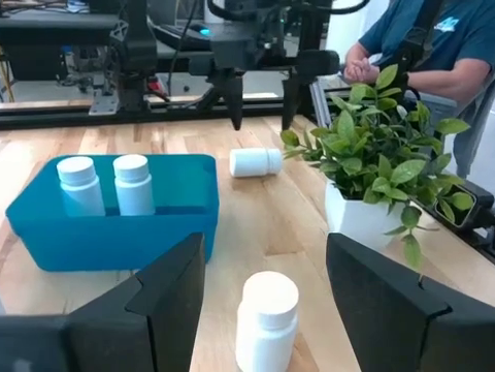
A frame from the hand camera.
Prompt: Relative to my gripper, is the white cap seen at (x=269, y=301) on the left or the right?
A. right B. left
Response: A. right

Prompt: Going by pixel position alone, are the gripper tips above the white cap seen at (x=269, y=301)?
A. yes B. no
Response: A. yes

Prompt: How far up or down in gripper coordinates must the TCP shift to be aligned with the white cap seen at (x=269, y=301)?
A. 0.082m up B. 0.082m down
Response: B. 0.082m down

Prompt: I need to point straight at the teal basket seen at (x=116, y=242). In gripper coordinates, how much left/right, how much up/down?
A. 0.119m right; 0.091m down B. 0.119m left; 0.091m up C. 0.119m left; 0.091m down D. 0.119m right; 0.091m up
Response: C. 0.119m left; 0.091m down

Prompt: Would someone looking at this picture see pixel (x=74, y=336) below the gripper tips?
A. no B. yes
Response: B. yes

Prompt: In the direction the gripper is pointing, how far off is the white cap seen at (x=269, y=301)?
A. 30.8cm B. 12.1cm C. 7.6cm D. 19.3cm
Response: C. 7.6cm

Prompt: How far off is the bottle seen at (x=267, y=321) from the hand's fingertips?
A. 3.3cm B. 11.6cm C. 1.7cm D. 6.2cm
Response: B. 11.6cm

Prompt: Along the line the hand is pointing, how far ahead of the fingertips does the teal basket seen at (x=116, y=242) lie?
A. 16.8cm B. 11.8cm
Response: A. 16.8cm

